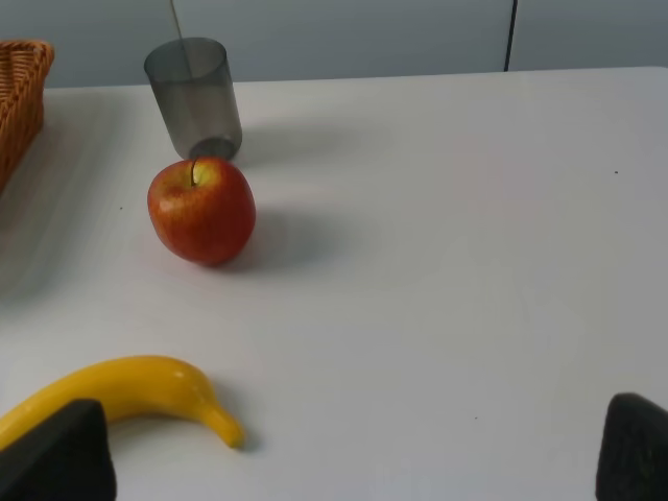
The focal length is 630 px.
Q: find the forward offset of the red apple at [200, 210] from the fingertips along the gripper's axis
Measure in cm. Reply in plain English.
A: To be level with the red apple at [200, 210], the gripper must still advance 32.5 centimetres.
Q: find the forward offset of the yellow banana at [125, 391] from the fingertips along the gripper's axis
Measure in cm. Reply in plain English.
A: To be level with the yellow banana at [125, 391], the gripper must still advance 22.3 centimetres.
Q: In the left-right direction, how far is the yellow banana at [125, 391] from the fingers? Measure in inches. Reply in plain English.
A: Lining my fingers up with the yellow banana at [125, 391] takes a sideways move of 5.0 inches to the left.
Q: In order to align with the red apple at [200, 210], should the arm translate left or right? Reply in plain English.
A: To center on the red apple at [200, 210], the arm must translate left.
